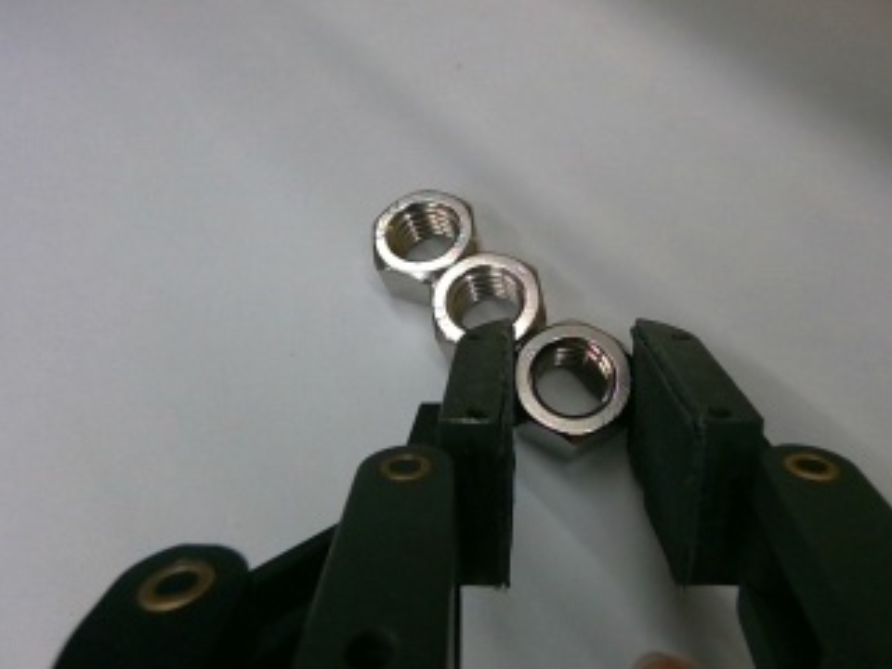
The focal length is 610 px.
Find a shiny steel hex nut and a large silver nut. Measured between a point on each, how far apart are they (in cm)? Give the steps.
Shiny steel hex nut: pixel (489, 274), depth ≈ 11.8 cm
Large silver nut: pixel (427, 216), depth ≈ 12.8 cm
Gap in the image plane ≈ 1.9 cm
Depth gap = 12.8 - 11.8 = 1.0 cm
Straight-line distance = sqrt(gap in the image plane^2 + depth gap^2) = sqrt(1.9^2 + 1.0^2) = 2.1 cm
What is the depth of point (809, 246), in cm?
12.2
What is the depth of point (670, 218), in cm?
12.8
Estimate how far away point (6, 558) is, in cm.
10.7
